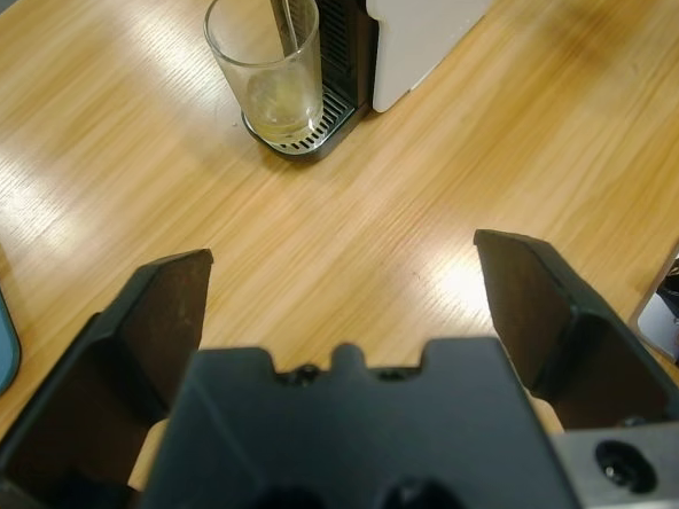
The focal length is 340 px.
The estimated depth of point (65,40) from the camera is 36 centimeters.
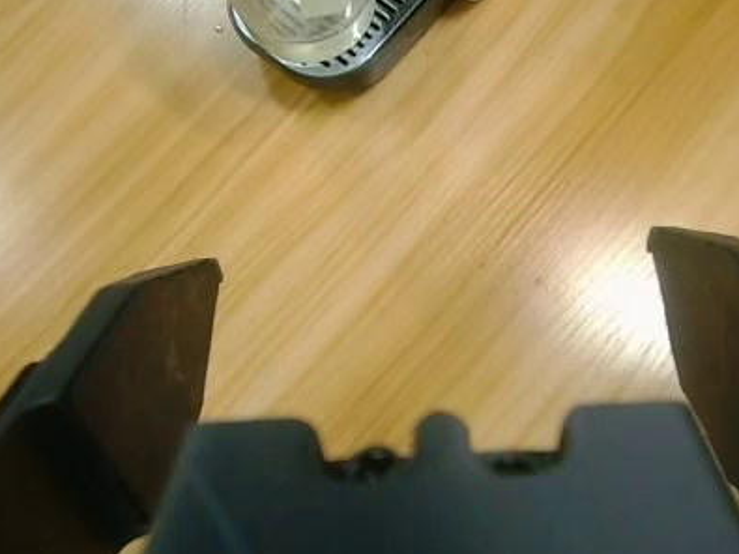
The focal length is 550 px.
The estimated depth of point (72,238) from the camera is 29 centimeters.
